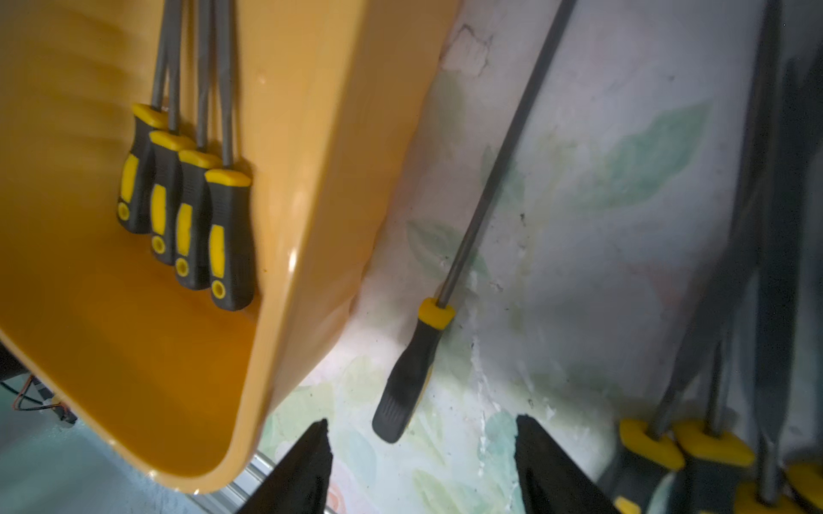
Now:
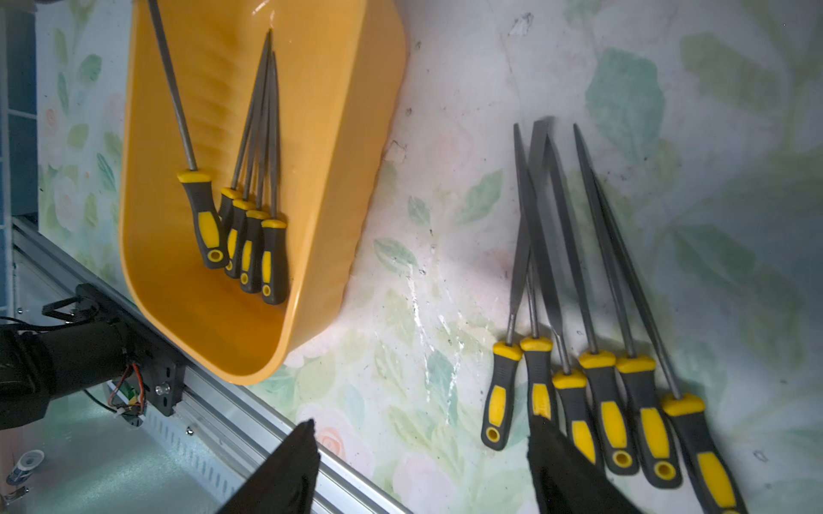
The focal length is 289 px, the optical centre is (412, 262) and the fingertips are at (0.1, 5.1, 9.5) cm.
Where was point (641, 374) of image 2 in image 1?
out of view
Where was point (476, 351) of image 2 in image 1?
[576, 424]
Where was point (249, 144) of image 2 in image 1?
[181, 21]
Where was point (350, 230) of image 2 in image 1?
[372, 201]
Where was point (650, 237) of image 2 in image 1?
out of view
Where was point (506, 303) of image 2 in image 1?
[655, 363]
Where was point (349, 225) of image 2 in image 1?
[371, 193]
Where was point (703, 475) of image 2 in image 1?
out of view
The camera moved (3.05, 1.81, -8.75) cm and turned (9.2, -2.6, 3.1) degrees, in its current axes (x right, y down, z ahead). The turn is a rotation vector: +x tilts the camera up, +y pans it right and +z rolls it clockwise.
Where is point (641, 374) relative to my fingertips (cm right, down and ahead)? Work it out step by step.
Match in image 1: out of view, so can't triangulate
Depth ≈ 14.6 cm
Right of the camera ≈ 11.6 cm
Down from the camera ≈ 5.2 cm
From the fingertips = (right, down, depth) - fingertips = (11.6, 5.2, 14.6) - (0.1, 5.1, 9.5) = (11.5, 0.1, 5.1) cm
Between the fingers? no
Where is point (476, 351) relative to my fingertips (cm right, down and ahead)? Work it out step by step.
Match in image 1: (576, 424)
Lens distortion: small
Corrected for the turn = (576, 424) rotated by (-9.2, 2.6, -3.1) degrees = (625, 487)
Shift in x = 625 - 476 = 149 px
Pixels from centre = 625 - 412 = 213 px
Depth = (focal length × move right - pixels from centre × move ahead) / shift = (289 × 3.05 - 213 × (-8.75)) / 149 = (881.45 - (-1863.75)) / 149 = 2745.2 / 149 = 18.4 cm
Right of the camera ≈ 4.1 cm
Down from the camera ≈ 5.2 cm
From the fingertips = (right, down, depth) - fingertips = (4.1, 5.2, 18.4) - (0.1, 5.1, 9.5) = (4.0, 0.1, 8.9) cm
Between the fingers? no
